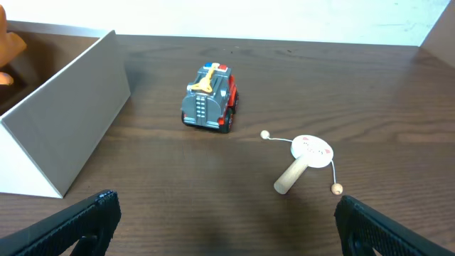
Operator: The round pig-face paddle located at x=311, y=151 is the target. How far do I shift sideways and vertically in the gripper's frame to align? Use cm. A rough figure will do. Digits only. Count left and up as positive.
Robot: -10, -7
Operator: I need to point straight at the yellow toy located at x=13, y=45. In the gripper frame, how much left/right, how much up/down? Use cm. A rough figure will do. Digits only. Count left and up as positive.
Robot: 25, 5
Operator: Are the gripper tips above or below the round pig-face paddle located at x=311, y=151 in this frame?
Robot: below
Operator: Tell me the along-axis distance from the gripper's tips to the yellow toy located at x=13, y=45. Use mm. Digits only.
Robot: 209
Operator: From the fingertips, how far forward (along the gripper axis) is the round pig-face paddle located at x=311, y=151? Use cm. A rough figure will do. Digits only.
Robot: 16
